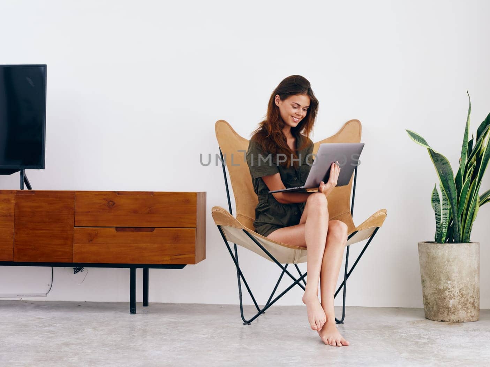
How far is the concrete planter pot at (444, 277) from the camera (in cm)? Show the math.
Endpoints: (448, 243), (448, 322)
Real size: about 38.0 cm
Size in pixels = 322 - 243 = 79 px
Focal length: about 480 px
Distance from the camera = focal length * real size / size in pixels = 480 * 38.0 / 79 = 230.9 cm
